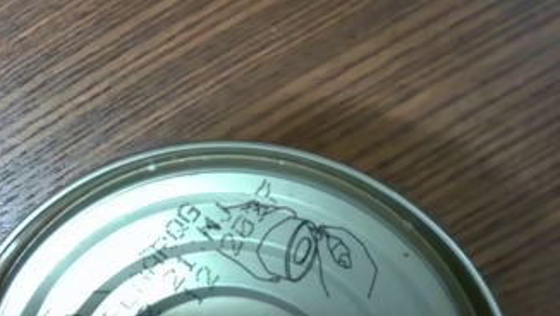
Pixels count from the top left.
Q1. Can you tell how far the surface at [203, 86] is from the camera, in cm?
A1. 10.3 centimetres

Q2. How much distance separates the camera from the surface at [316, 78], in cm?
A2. 10.4 centimetres

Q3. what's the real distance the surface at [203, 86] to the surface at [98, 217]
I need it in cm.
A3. 3.7 centimetres

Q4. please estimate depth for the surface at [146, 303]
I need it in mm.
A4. 71 millimetres

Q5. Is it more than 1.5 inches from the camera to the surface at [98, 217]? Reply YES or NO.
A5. YES

